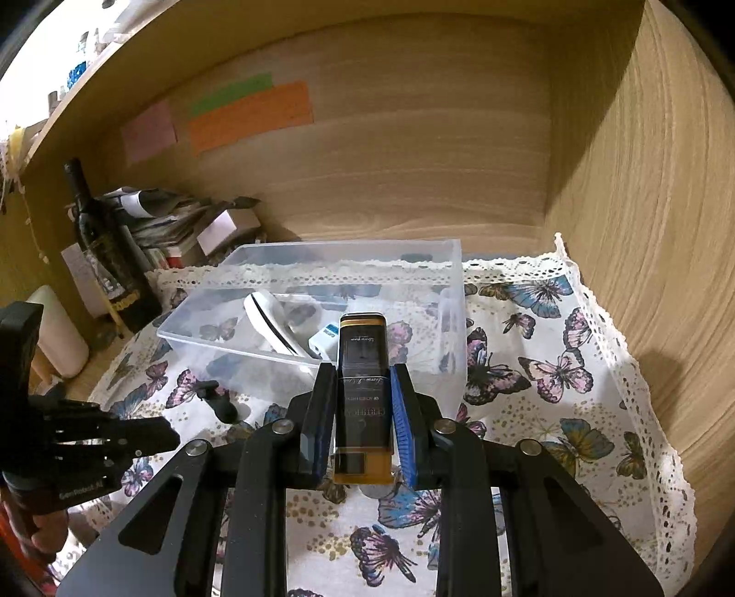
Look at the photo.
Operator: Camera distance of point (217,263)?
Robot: About 14 inches.
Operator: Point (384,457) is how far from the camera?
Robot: The camera is 4 inches from point (384,457).
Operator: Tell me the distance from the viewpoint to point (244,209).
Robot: It's roughly 14 inches from the lens.
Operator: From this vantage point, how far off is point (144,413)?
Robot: Depth: 8 inches.
